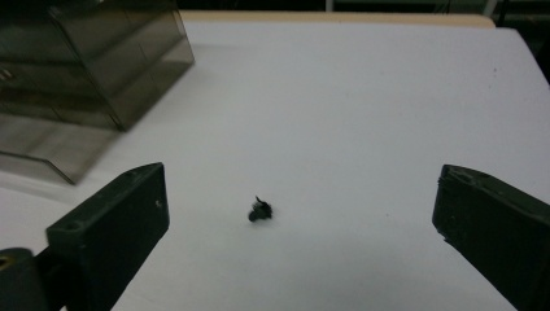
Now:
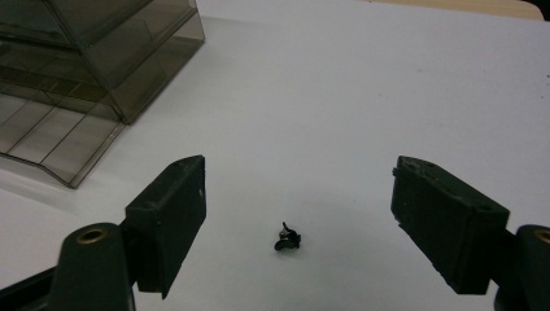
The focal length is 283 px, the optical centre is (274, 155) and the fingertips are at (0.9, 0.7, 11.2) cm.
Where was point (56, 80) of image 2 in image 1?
[62, 97]
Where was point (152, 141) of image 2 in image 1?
[145, 144]
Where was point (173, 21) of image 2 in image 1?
[165, 45]
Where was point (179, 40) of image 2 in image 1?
[171, 62]
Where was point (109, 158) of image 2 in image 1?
[107, 160]
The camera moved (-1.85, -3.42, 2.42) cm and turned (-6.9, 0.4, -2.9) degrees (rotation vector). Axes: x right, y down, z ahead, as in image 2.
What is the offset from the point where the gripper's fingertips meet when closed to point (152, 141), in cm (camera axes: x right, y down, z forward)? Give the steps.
Match in image 1: (145, 144)
Lens distortion: small
With the camera's turn undone = (145, 144) rotated by (6.9, -0.4, 2.9) degrees = (142, 103)
Shift in y = 103 - 141 = -38 px
Pixels from centre = 103 - 155 = -52 px
Depth = (focal length · move down - pixels from centre · move ahead) / shift = (283 · (-3.42) - (-52) · 2.42) / (-38) = (-967.86 - (-125.84)) / (-38) = -842.02 / (-38) = 22.2 cm
Right of the camera = (x - centre x) · depth / focal length = (152 - 274) · 22.2 / 283 = -9.6 cm
Down from the camera = (y - centre y) · depth / focal length = (141 - 155) · 22.2 / 283 = -1.1 cm
Offset = (right, down, depth) - fingertips = (-9.6, -1.1, 22.2) - (0.9, 0.7, 11.2) = (-10.5, -1.8, 11.0) cm
Between the fingers? no
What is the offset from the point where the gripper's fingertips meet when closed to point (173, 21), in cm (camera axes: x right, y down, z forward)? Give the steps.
Match in image 1: (165, 45)
Lens distortion: small
With the camera's turn undone = (165, 45) rotated by (6.9, -0.4, 2.9) degrees = (163, -3)
Shift in y = -3 - 21 = -24 px
Pixels from centre = -3 - 155 = -158 px
Depth = (focal length · move down - pixels from centre · move ahead) / shift = (283 · (-3.42) - (-158) · 2.42) / (-24) = (-967.86 - (-382.36)) / (-24) = -585.5 / (-24) = 24.4 cm
Right of the camera = (x - centre x) · depth / focal length = (173 - 274) · 24.4 / 283 = -8.7 cm
Down from the camera = (y - centre y) · depth / focal length = (21 - 155) · 24.4 / 283 = -11.6 cm
Offset = (right, down, depth) - fingertips = (-8.7, -11.6, 24.4) - (0.9, 0.7, 11.2) = (-9.6, -12.3, 13.2) cm
Between the fingers? no
